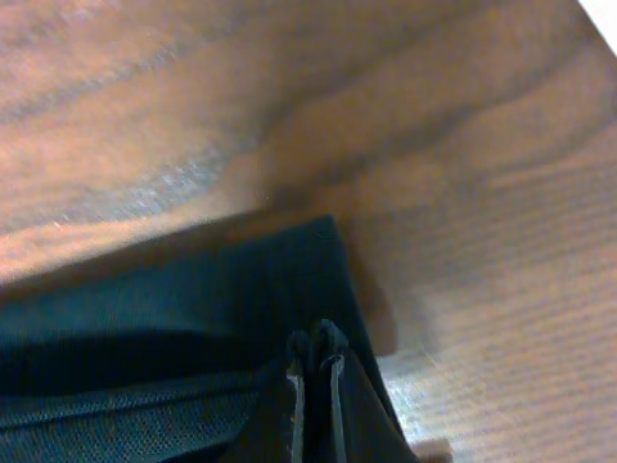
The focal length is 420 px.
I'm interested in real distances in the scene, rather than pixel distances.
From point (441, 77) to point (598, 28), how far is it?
43mm

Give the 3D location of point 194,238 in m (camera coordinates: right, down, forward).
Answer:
(-0.033, 0.002, 0.124)

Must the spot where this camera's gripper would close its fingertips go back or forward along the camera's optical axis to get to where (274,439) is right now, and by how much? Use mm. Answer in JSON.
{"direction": "back", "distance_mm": 36}

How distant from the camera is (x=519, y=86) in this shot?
4.43 inches

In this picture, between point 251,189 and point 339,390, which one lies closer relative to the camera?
point 339,390

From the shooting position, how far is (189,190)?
12.1 centimetres

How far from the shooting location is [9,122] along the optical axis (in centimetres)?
11.9

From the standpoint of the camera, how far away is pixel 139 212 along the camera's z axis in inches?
4.84

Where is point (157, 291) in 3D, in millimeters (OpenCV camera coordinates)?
(-45, 18, 125)

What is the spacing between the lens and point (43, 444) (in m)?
0.124

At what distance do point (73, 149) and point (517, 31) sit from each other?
128 mm

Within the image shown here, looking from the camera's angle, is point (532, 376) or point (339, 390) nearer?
point (339, 390)

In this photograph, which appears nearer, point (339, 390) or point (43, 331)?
point (339, 390)

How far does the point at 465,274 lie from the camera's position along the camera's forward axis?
0.123m

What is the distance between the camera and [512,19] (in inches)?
4.31

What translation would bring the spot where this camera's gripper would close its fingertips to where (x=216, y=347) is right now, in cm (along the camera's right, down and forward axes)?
(-3.0, 0.1, 3.2)

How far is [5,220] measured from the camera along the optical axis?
12.5 centimetres

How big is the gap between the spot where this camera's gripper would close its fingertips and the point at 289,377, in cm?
1.8

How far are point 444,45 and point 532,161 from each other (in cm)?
4.1

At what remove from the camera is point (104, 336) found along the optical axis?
0.417 ft

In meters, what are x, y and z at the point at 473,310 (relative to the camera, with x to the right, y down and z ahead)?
(0.050, 0.024, 0.125)

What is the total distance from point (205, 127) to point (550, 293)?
113 mm

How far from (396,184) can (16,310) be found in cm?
12.0

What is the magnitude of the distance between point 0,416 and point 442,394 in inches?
5.32

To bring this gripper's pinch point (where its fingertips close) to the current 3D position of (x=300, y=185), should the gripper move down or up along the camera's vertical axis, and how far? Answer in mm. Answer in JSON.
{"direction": "up", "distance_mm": 47}
